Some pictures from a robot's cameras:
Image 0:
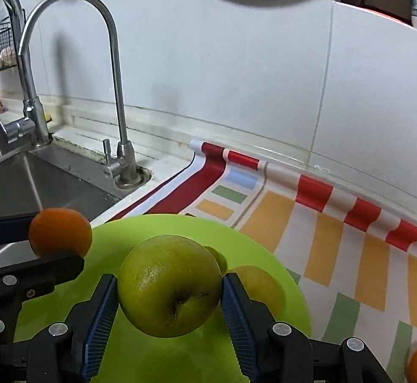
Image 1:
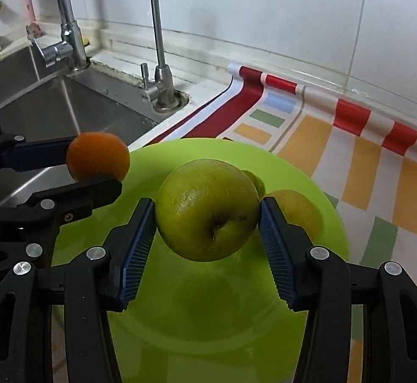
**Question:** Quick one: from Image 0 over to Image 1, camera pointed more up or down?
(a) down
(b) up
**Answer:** (a)

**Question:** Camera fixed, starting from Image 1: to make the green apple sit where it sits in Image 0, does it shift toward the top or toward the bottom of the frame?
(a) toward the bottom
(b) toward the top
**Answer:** (a)

